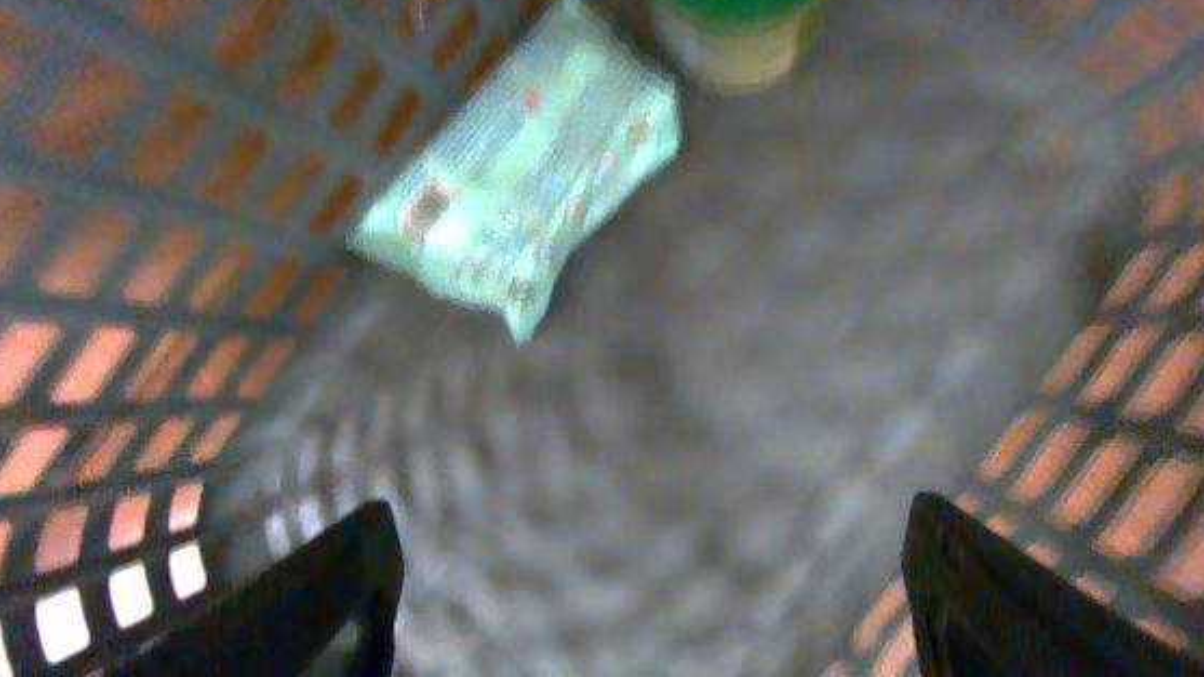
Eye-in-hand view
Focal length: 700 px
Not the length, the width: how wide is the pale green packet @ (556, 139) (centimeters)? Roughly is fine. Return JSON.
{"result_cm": 6}

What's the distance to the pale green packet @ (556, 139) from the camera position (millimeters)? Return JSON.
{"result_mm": 253}

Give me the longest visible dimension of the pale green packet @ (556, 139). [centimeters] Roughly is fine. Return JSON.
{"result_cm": 11}

